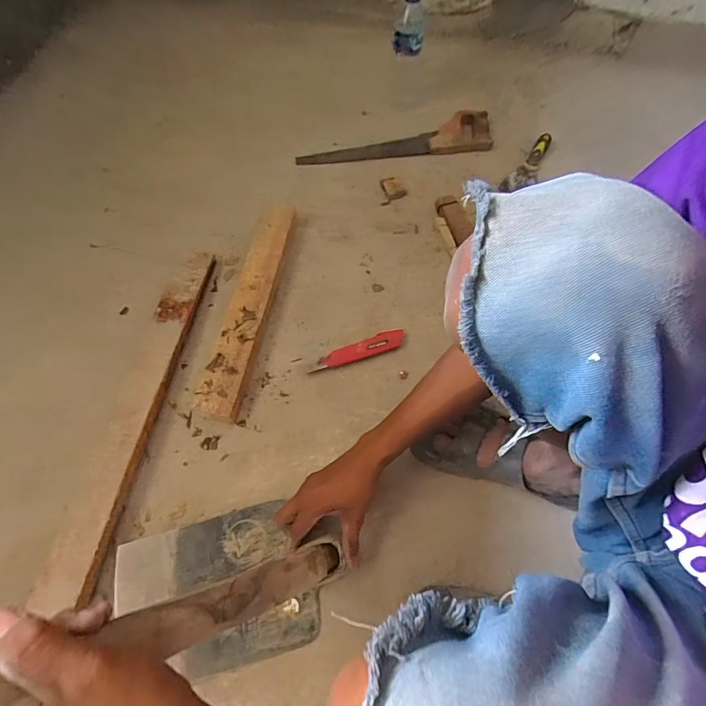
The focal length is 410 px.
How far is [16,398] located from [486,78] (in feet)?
3.915

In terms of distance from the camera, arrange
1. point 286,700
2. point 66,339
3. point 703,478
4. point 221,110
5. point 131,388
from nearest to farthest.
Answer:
point 703,478, point 286,700, point 131,388, point 66,339, point 221,110

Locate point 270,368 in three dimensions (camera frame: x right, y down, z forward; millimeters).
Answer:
(-131, 25, 662)

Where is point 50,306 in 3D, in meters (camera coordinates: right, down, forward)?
(-0.509, -0.078, 0.697)

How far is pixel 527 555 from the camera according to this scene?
0.541 metres

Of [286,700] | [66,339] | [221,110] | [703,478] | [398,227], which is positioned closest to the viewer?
[703,478]

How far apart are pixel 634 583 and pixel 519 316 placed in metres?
0.231

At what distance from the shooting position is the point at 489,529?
557mm

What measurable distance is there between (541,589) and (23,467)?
2.221 feet

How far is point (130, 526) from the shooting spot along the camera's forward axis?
546 millimetres

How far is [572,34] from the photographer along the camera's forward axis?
3.426 ft

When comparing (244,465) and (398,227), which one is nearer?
(244,465)

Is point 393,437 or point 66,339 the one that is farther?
point 66,339

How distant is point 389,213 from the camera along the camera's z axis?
2.682 ft

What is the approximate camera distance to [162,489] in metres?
0.570

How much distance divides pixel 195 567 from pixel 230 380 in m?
0.245

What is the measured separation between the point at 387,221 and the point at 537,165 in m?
0.363

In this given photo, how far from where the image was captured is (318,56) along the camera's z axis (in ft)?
3.342

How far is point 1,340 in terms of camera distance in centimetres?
68.4

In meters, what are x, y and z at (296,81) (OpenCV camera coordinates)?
(-0.135, -0.651, 0.994)

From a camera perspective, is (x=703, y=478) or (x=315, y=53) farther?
(x=315, y=53)

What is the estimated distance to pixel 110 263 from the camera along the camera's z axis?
2.433 ft
